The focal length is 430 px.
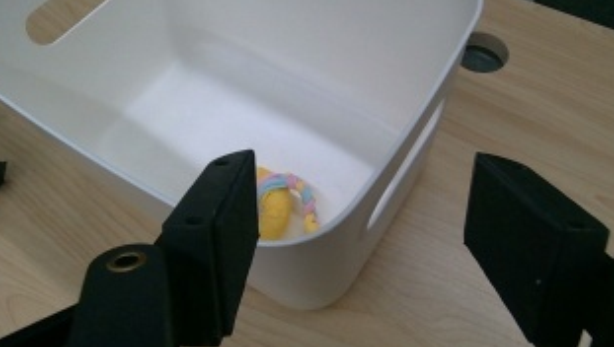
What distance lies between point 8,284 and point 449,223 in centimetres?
31.5

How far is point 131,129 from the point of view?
0.367 metres

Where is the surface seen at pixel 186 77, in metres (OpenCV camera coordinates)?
(-0.107, -0.086, 0.389)

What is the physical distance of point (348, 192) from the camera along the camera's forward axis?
1.044 ft

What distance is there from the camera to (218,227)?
7.4cm

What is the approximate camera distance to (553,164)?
1.028ft

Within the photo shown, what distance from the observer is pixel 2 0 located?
26.8 centimetres

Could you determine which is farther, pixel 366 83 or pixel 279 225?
pixel 366 83

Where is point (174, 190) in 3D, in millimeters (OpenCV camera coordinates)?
(-101, 13, 334)

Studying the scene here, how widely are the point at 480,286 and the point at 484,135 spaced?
0.397ft

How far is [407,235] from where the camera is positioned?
29.8 centimetres

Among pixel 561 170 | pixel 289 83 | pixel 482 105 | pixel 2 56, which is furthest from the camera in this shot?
pixel 289 83

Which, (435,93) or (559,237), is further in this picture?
(435,93)

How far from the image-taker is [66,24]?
44.1cm

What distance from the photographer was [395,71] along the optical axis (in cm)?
30.7

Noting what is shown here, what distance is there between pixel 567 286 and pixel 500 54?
1.187ft

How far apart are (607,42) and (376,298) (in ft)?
1.016

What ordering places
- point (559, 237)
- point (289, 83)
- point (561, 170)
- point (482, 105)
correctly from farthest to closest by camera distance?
point (289, 83), point (482, 105), point (561, 170), point (559, 237)

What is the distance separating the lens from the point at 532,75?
1.164 feet

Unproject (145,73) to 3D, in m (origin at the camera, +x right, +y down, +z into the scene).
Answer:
(-0.141, -0.087, 0.380)

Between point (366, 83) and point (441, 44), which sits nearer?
point (441, 44)

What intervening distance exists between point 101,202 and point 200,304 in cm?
29.6

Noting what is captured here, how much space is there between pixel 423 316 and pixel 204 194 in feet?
0.748
